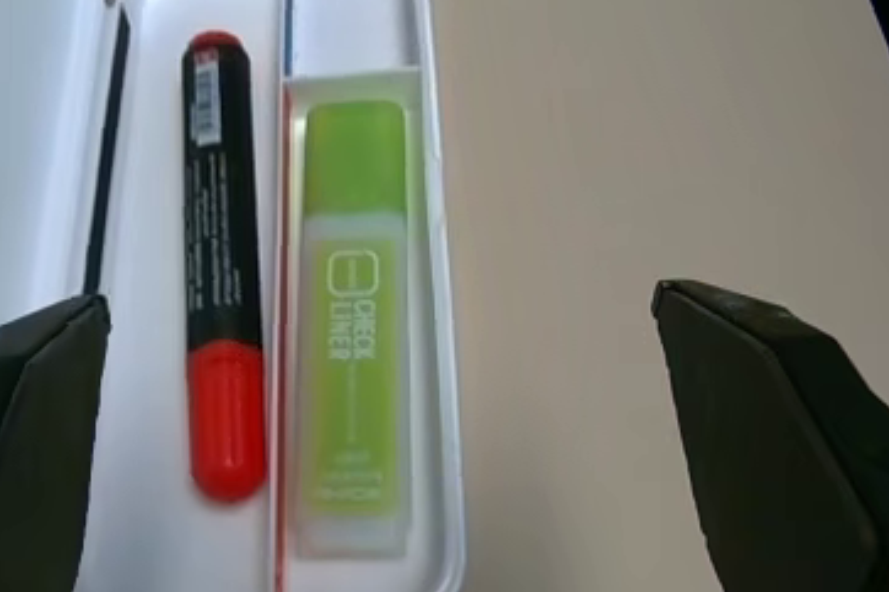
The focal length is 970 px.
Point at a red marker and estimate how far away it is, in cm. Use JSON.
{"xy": [217, 70], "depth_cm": 24.6}
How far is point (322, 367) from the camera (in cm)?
20.8
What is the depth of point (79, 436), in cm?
11.5
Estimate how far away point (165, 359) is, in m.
0.223
